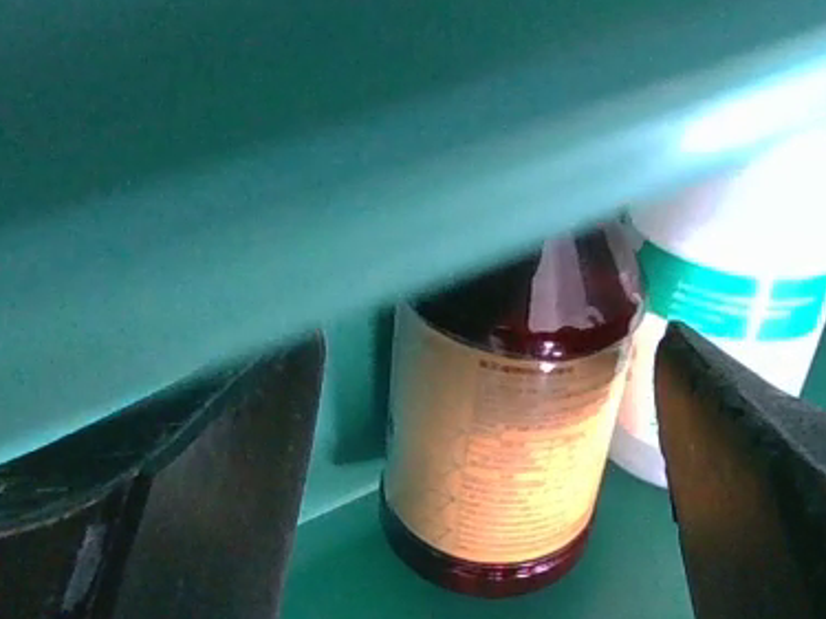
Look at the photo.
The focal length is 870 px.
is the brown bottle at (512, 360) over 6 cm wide No.
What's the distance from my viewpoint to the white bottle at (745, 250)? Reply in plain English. 15.6 cm, roughly.
